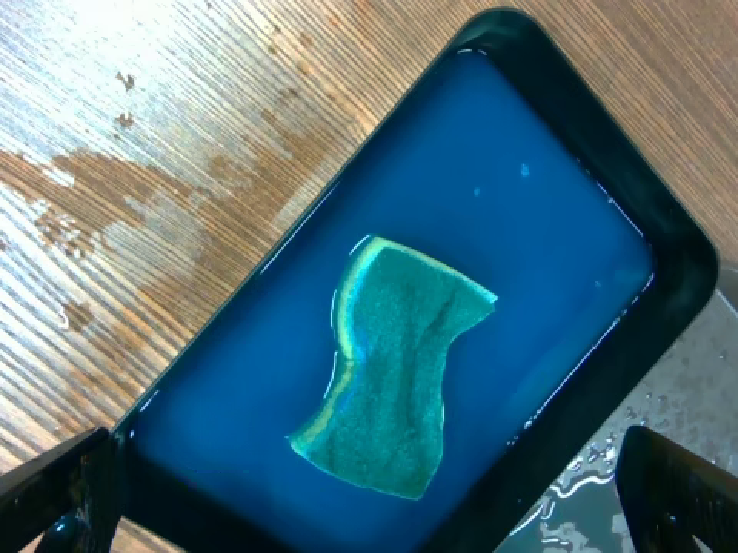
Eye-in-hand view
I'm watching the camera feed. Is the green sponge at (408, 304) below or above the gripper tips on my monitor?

above

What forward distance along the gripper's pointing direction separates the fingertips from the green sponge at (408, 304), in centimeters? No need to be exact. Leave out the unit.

13

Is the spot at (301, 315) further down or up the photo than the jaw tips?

up

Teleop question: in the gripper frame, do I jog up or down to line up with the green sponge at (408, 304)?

down

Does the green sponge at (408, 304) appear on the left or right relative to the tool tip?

right

